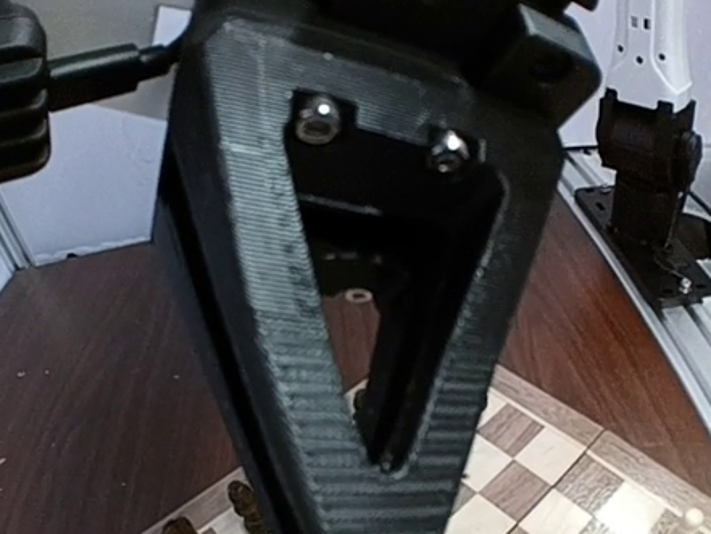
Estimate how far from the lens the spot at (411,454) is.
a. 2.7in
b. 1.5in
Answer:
a
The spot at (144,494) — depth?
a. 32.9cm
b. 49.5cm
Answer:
a
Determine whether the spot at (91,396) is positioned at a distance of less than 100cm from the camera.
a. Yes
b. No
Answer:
a
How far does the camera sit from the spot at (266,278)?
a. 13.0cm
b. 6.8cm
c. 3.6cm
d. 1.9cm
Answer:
b
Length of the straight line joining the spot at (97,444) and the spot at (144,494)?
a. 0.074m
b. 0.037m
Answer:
a
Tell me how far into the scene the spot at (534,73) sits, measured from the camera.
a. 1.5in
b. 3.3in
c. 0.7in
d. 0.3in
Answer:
b
